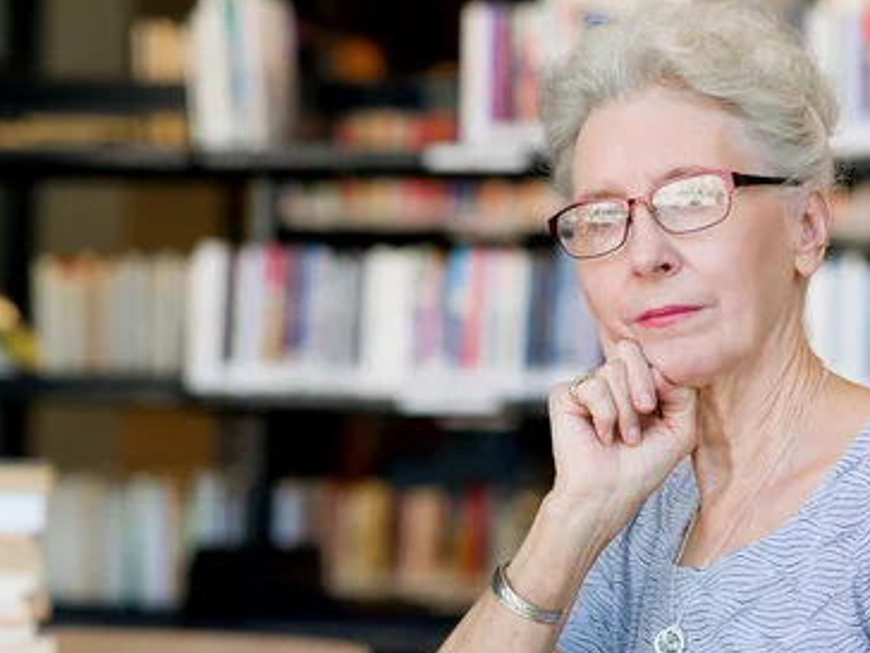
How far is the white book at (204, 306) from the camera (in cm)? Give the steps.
Endpoints: (207, 238), (199, 392)
Physical size: about 32.2 cm
Size in the image = sqrt((207 - 199)^2 + (392 - 238)^2) = 154 px
Focal length: about 2180 px
Distance from the camera = focal length * physical size / size in the image = 2180 * 32.2 / 154 = 455.8 cm
